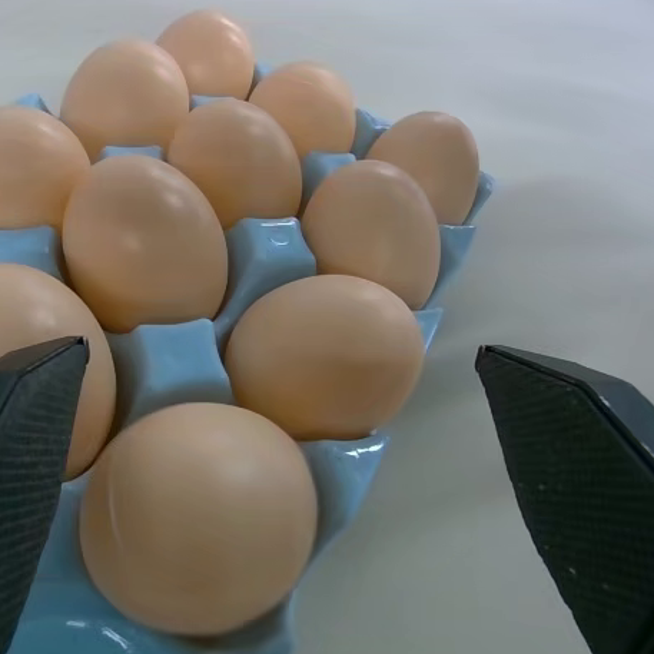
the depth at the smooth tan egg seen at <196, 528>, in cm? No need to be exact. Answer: Approximately 9 cm
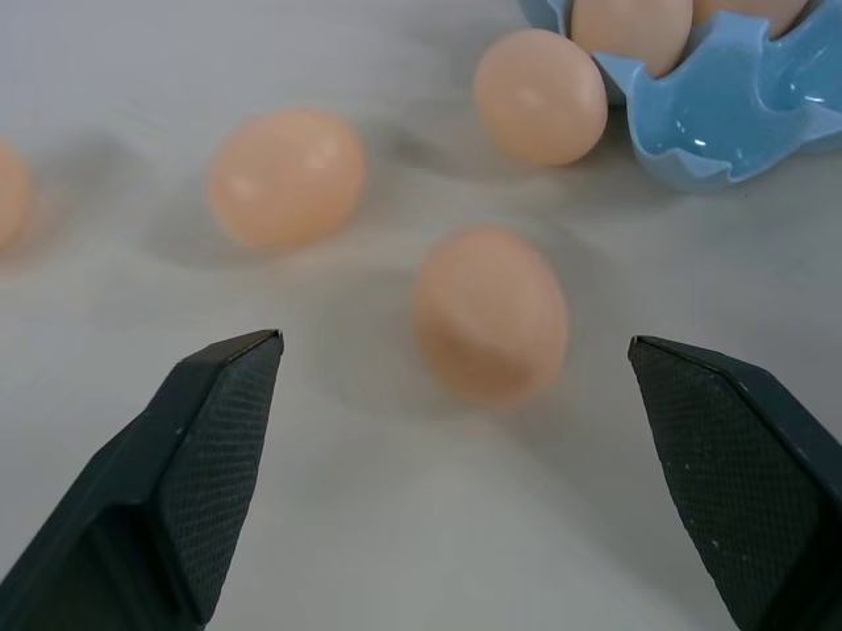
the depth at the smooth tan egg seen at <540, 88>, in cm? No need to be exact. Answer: Approximately 16 cm
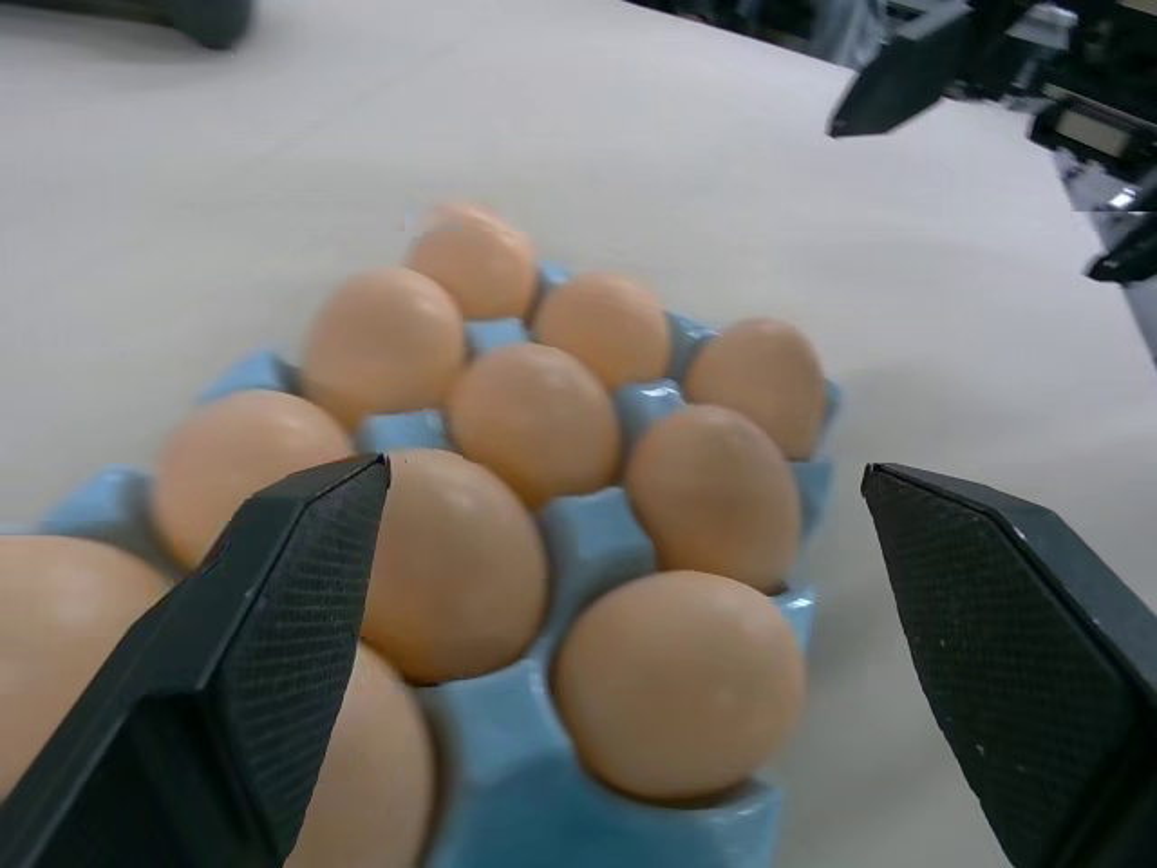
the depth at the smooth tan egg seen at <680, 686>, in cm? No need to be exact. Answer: Approximately 12 cm
